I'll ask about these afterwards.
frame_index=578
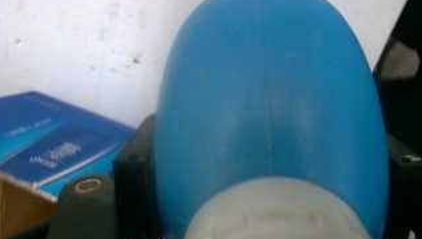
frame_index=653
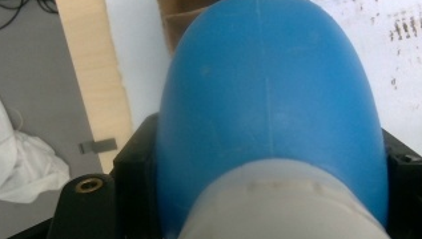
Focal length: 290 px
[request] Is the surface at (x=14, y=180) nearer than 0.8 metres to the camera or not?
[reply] No
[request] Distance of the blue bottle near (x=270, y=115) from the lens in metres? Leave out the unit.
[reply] 0.066
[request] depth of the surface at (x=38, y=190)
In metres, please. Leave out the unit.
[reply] 1.267
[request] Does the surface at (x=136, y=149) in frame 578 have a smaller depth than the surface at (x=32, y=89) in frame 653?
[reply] Yes
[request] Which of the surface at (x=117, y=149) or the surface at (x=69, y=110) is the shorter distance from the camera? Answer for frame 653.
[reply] surface at (x=117, y=149)
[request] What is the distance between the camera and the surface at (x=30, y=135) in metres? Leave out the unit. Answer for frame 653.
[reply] 1.259
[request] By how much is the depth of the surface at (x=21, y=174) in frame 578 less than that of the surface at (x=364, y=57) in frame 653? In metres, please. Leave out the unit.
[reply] 0.192
